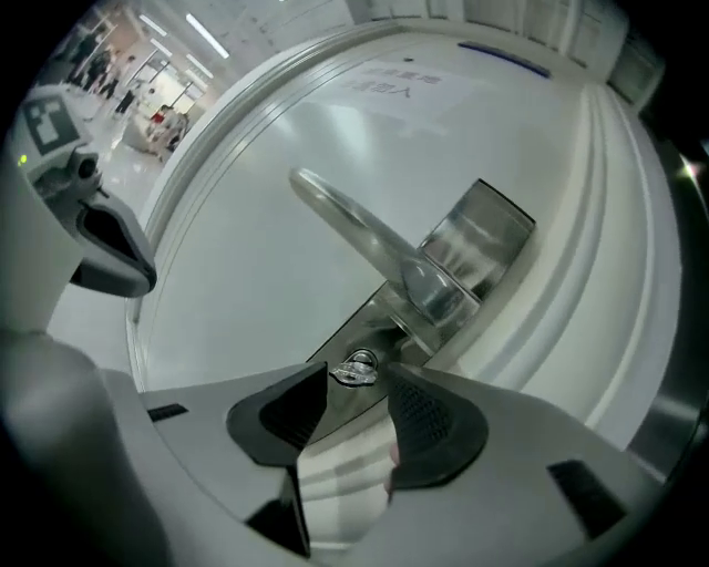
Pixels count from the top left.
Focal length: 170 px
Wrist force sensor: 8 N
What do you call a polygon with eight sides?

A polygon with eight sides is called an octagon.

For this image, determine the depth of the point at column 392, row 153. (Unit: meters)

0.161m.

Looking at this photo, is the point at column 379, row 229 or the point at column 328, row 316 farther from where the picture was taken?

The point at column 328, row 316.

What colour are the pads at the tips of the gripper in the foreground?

The gripper's tip pads are black.

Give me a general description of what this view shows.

A gripper with dark fingertips is close to a white door, near a shiny metal lever handle and a small metallic piece that looks like a key. A sheet with writing is stuck on the door. Behind it, at the upper left, there is a bright room with ceiling lights and people.

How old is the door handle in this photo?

I can't tell the handle's age from a photo.

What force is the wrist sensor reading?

8 N

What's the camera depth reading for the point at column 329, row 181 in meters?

0.178m.

